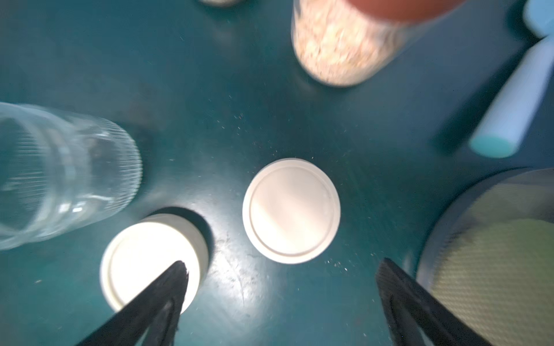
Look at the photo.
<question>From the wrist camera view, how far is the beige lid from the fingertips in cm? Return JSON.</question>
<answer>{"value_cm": 7.0}</answer>
